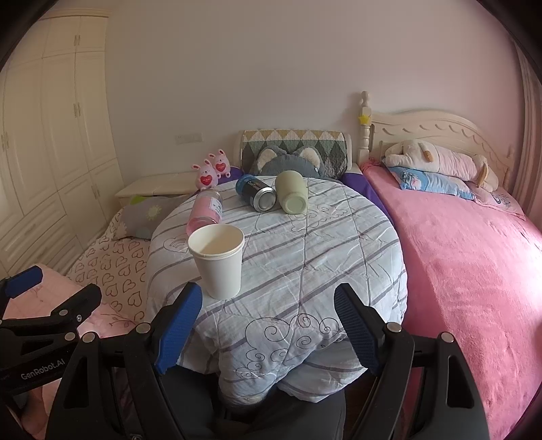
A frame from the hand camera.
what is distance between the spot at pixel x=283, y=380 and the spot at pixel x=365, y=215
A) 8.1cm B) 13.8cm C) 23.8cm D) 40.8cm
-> D
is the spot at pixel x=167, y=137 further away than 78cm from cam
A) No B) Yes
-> B
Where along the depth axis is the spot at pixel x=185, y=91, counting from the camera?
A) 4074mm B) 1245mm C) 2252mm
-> B
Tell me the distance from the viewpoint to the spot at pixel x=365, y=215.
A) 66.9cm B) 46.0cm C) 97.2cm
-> B
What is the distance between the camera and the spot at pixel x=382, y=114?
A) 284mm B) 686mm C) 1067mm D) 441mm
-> C
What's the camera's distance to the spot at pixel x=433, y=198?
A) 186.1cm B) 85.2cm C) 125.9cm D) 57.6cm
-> B
